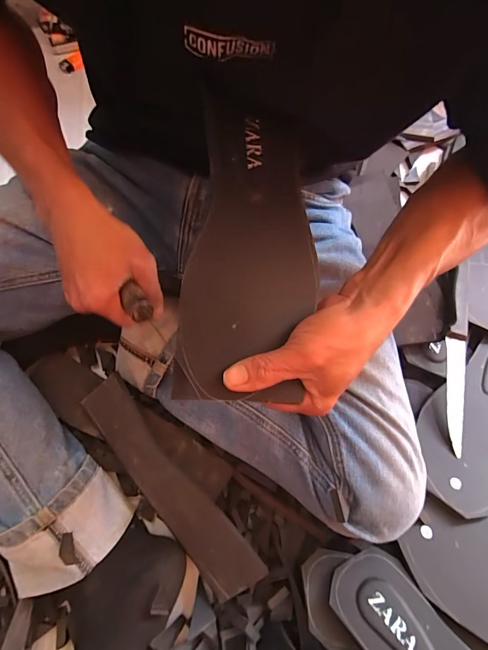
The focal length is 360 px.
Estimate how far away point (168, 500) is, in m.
0.374
